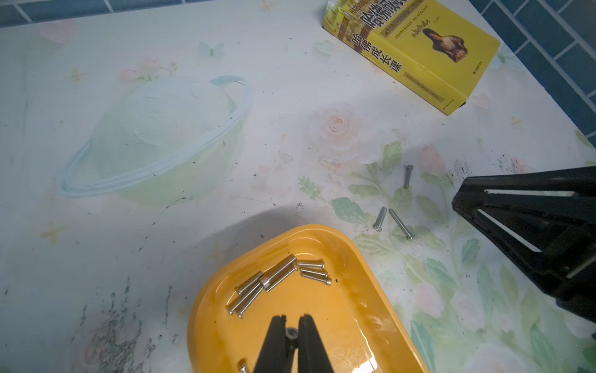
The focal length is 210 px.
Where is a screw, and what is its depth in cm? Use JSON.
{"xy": [377, 224], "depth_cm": 28.1}
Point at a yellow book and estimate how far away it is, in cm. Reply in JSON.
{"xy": [425, 45], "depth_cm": 34.3}
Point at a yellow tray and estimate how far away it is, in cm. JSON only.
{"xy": [367, 342], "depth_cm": 23.3}
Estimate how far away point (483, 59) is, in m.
0.352
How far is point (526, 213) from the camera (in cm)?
14.1
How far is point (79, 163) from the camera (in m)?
0.262
